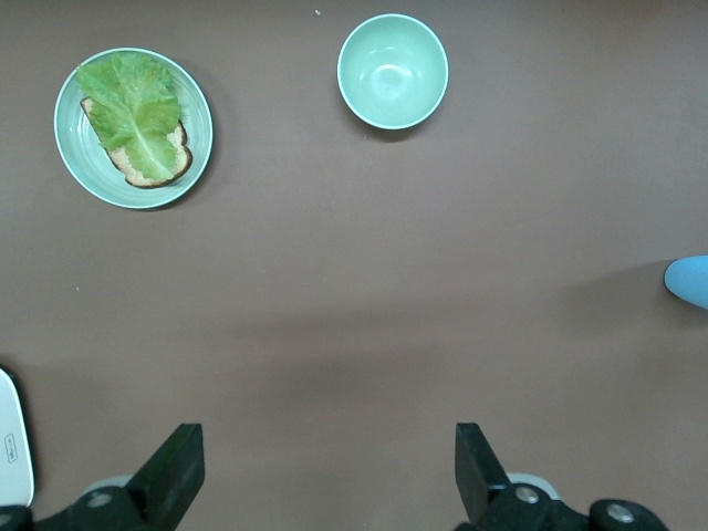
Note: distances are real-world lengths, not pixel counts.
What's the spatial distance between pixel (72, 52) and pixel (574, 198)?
Approx. 70.1 centimeters.
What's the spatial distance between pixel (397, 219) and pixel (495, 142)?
Approx. 16.9 centimeters.
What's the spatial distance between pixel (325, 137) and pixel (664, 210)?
Approx. 48.6 centimeters.
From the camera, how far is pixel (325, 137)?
Approx. 57.7 centimeters.
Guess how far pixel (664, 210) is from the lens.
Approx. 60.0 centimeters.
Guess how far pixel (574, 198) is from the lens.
Approx. 59.5 centimeters.
